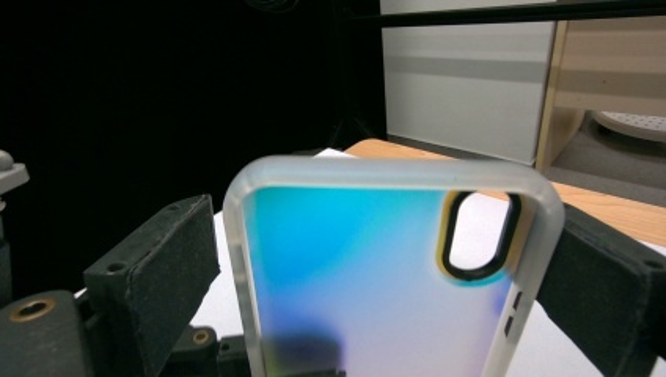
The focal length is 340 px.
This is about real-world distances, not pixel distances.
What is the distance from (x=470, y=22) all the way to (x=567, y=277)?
1.111 meters

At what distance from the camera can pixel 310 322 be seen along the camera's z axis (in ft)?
0.271

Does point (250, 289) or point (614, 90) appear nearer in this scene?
point (250, 289)

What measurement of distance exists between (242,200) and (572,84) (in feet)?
4.791

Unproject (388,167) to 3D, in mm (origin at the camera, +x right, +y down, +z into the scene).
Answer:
(11, -4, 63)

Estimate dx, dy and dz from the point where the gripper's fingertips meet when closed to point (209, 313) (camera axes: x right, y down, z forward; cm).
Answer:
(-12.5, 11.1, 21.1)

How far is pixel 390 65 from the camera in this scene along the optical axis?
1658 mm

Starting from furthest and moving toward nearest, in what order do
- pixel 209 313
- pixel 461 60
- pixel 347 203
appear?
pixel 461 60 → pixel 209 313 → pixel 347 203

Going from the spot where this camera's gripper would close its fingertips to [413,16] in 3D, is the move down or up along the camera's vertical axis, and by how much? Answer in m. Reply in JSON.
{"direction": "up", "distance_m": 0.585}

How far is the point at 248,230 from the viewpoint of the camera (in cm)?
7.0

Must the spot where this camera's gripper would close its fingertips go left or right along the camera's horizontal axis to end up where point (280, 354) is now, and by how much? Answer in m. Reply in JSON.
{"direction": "left", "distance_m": 0.022}

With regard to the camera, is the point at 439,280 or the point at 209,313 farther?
the point at 209,313

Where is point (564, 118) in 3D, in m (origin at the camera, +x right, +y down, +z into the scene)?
(0.988, -0.297, 1.429)

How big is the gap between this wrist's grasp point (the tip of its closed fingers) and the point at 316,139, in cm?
149.2

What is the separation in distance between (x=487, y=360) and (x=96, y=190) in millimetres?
1183

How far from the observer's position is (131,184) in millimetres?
1073

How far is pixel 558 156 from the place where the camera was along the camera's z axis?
154.6 centimetres

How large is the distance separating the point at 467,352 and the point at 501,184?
4.4 cm

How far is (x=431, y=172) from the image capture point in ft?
0.210

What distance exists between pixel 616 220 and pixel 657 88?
102.8 cm

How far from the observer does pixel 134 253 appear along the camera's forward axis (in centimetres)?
7.8

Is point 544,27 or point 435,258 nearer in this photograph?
point 435,258

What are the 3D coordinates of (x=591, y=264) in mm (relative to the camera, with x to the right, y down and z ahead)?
(62, 18, 81)

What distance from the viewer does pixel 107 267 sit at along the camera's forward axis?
0.073m

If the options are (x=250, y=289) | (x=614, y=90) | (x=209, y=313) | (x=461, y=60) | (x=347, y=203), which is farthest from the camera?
(x=461, y=60)

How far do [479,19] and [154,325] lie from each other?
1144 millimetres

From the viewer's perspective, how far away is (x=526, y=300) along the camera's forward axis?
0.085 m
